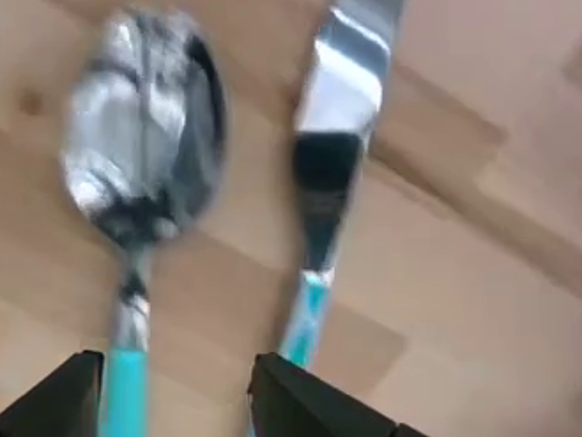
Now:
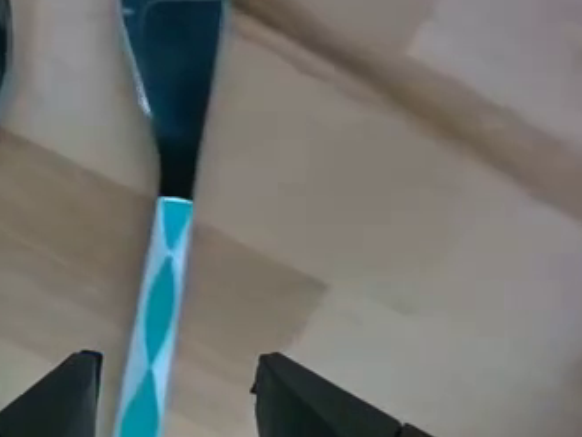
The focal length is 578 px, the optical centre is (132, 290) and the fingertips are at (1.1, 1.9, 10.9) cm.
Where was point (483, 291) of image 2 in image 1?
[512, 344]
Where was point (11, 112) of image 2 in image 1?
[207, 222]
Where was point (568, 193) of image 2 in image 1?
[576, 280]
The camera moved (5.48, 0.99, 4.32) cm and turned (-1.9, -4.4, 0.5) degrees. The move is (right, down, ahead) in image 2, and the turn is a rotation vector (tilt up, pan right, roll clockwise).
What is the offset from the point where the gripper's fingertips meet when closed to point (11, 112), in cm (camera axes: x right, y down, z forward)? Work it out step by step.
Same point in image 1: (207, 222)
Lens distortion: small
With the camera's turn undone = (207, 222) rotated by (1.9, 4.4, -0.5) degrees = (252, 201)
Disparity in x = 252 - 11 = 241 px
Pixels from centre = 252 - 132 = 120 px
Depth = (focal length * move right - pixels from centre * move ahead) / disparity = (578 * 5.48 - 120 * 4.32) / 241 = (3167.44 - 518.4) / 241 = 2649.04 / 241 = 11.0 cm
Right of the camera = (x - centre x) * depth / focal length = (11 - 132) * 11.0 / 578 = -2.3 cm
Down from the camera = (y - centre y) * depth / focal length = (112 - 290) * 11.0 / 578 = -3.4 cm
Offset = (right, down, depth) - fingertips = (-2.3, -3.4, 11.0) - (1.1, 1.9, 10.9) = (-3.4, -5.3, 0.1) cm
Between the fingers? no
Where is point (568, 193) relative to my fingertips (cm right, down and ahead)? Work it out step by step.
Same point in image 1: (576, 280)
Lens distortion: small
With the camera's turn undone = (576, 280) rotated by (1.9, 4.4, -0.5) degrees = (652, 255)
Disparity in x = 652 - 568 = 84 px
Pixels from centre = 652 - 132 = 520 px
Depth = (focal length * move right - pixels from centre * move ahead) / disparity = (578 * 5.48 - 520 * 4.32) / 84 = (3167.44 - 2246.4) / 84 = 921.04 / 84 = 11.0 cm
Right of the camera = (x - centre x) * depth / focal length = (568 - 132) * 11.0 / 578 = 8.3 cm
Down from the camera = (y - centre y) * depth / focal length = (193 - 290) * 11.0 / 578 = -1.8 cm
Offset = (right, down, depth) - fingertips = (8.3, -1.8, 11.0) - (1.1, 1.9, 10.9) = (7.2, -3.7, 0.1) cm
Between the fingers? no
